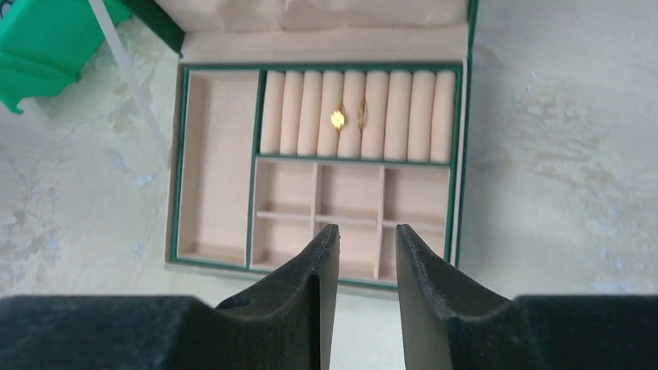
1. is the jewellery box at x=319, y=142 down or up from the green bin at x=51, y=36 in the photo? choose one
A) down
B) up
A) down
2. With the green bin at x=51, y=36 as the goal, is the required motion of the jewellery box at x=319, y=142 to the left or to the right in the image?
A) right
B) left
B) left
